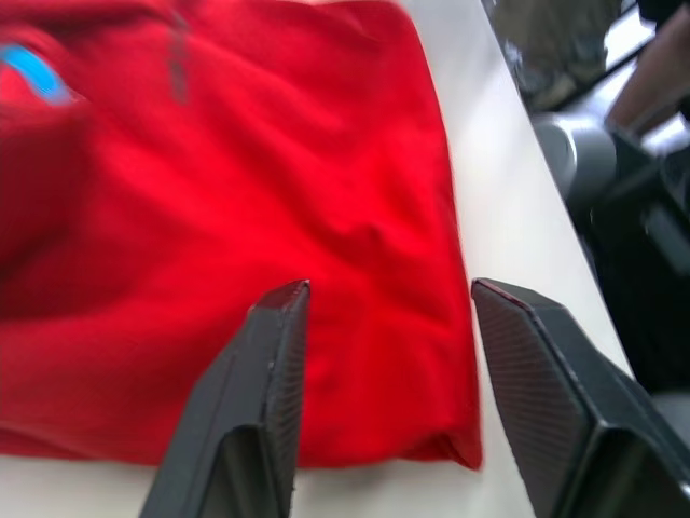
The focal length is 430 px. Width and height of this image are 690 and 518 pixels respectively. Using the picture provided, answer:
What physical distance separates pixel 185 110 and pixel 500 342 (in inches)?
5.44

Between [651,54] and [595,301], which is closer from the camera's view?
[595,301]

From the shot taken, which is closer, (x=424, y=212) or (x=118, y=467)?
(x=118, y=467)

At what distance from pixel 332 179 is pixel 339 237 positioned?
26 millimetres

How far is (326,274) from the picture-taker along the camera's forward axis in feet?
0.428

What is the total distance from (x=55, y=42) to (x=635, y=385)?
214 millimetres

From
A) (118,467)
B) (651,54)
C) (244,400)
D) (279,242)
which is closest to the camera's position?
(244,400)

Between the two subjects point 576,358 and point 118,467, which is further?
point 118,467

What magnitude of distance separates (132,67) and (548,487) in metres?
0.187

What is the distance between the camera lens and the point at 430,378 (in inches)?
4.09

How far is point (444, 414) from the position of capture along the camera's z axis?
0.099 m

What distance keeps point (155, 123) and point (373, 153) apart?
81mm

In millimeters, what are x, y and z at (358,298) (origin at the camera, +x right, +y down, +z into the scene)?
(5, 11, 126)

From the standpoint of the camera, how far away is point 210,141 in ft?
0.511

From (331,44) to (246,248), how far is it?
0.110 metres

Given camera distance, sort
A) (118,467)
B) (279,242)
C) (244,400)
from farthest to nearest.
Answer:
(279,242) > (118,467) > (244,400)

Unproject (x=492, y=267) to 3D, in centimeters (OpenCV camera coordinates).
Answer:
(5.5, 0.3, 15.5)

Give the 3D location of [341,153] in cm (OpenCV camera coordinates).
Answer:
(-0.1, -4.1, 16.3)

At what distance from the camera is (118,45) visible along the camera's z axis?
170 millimetres

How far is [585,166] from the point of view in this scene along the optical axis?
1.112 feet

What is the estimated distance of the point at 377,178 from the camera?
0.511ft

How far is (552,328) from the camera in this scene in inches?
2.70

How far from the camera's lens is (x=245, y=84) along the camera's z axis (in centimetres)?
16.6
